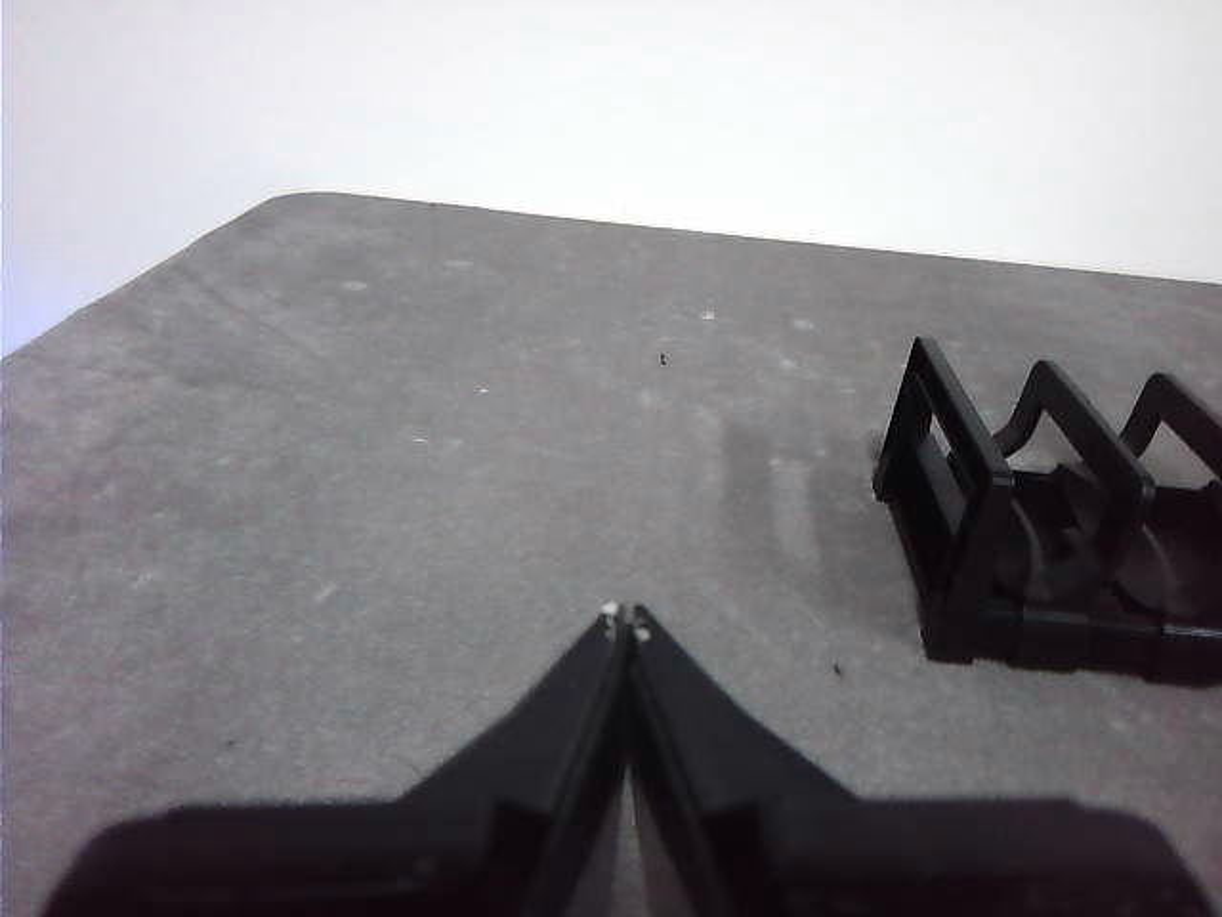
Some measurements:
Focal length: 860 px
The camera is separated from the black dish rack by 0.309 meters.
